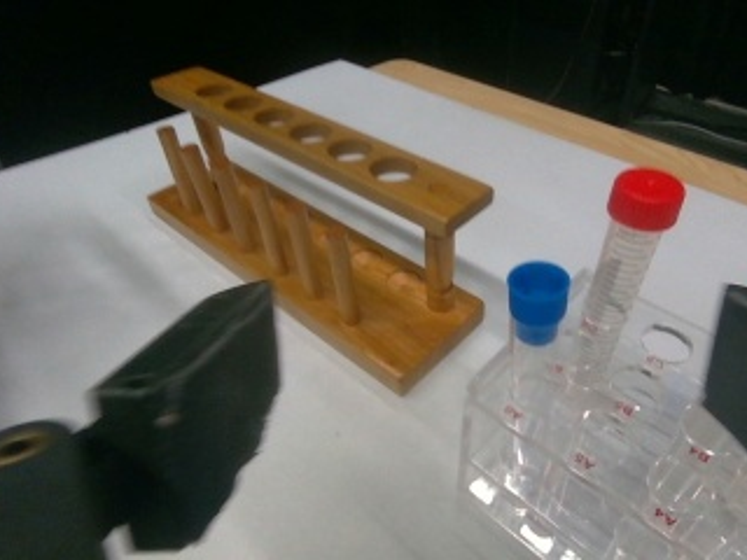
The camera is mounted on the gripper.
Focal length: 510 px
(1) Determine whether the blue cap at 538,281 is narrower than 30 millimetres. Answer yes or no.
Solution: yes
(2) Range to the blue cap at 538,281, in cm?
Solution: 13.6 centimetres
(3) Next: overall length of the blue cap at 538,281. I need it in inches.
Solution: 0.9 inches
